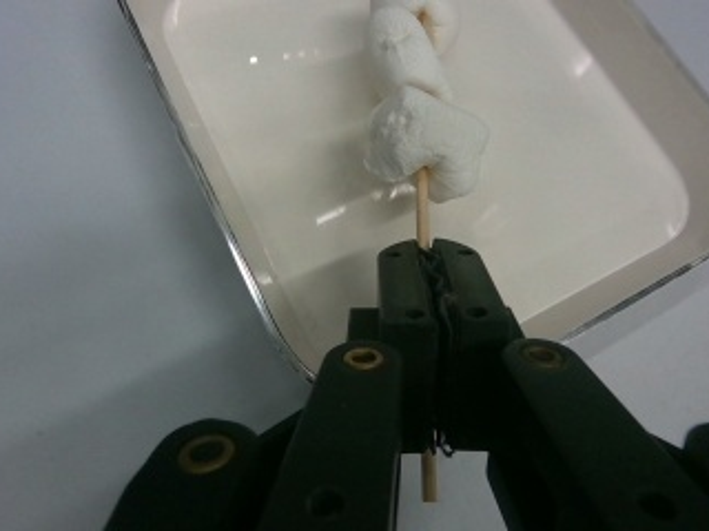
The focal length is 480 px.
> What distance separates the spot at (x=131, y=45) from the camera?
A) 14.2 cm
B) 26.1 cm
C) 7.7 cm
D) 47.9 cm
A
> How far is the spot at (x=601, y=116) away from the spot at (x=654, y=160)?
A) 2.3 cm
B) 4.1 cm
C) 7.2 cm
A
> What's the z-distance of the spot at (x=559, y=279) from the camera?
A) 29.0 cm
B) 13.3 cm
B
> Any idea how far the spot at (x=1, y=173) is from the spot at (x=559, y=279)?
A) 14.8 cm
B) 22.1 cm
A
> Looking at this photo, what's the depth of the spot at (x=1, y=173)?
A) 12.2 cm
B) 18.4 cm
A
